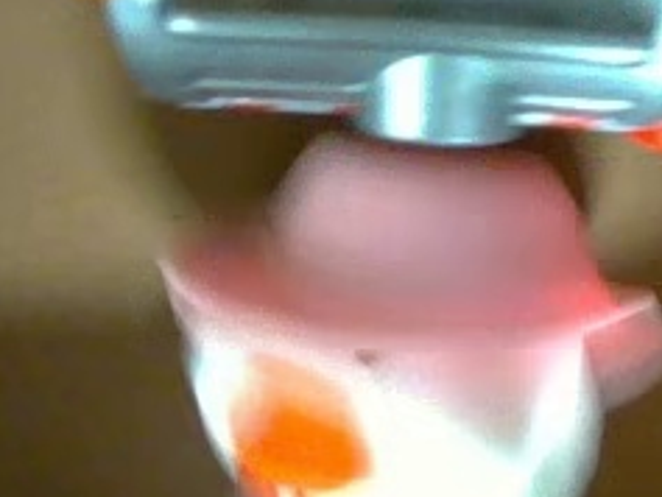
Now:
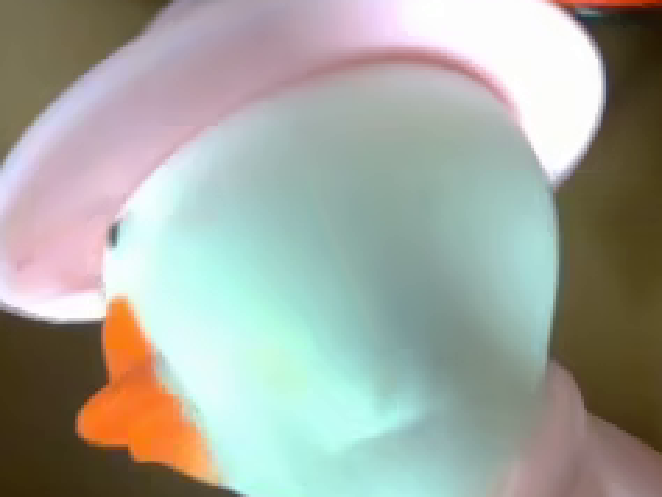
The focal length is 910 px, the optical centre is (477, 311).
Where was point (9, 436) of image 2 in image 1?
out of view
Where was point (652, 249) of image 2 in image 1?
out of view
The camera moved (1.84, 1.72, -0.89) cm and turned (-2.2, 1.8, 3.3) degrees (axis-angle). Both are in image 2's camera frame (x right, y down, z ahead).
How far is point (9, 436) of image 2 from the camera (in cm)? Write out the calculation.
Match in image 1: out of view, so can't triangulate
Depth ≈ 18.0 cm
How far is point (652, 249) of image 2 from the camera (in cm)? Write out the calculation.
Match in image 1: out of view, so can't triangulate
Depth ≈ 17.9 cm
